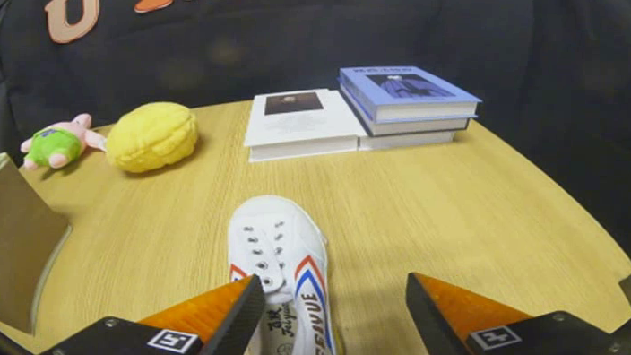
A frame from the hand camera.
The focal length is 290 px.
Give the depth of the white book at pixel (300,124) relative to the camera. Report lengths in inches.
18.1
whether the yellow plush at pixel (152,135) is farther from the viewer than the white canvas shoe at pixel (285,285)
yes
Along the viewing direction, how far away is the wooden table at pixel (470,223)? Report lengths in inches.
10.6
I need the actual distance from the white book at pixel (300,124) to the wooden table at pixel (470,223), not the on-screen one. Report lengths in inches.
12.0
Of the two, point (118,30) and point (514,134), which one is farther back?
point (514,134)
how far away is point (352,333) from the camera in this shot
Report lengths in inches.
7.5
Quick check: how far is the white canvas shoe at pixel (285,285) from the yellow plush at pixel (152,135)? Report lengths in inches.
12.7
How far away from the viewer does point (553,229) sit? Report lengths in inches.
9.3
